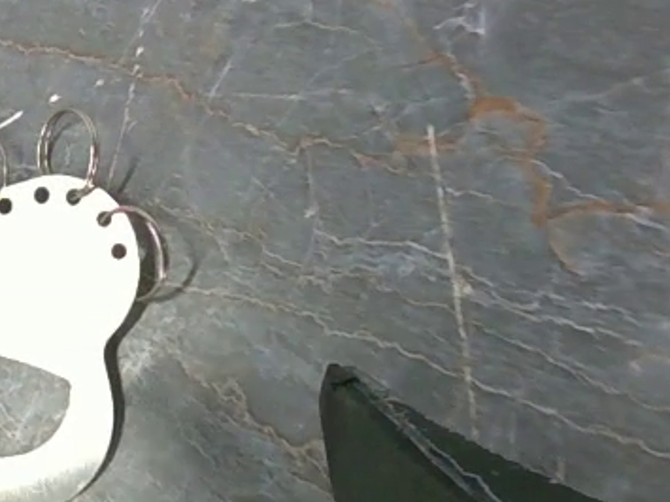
the point at (389, 144) z distance from camera: 18.8 cm.
depth to the point at (276, 127): 19.1 cm.
the point at (276, 127) ↔ the point at (572, 46) distance: 6.3 cm.
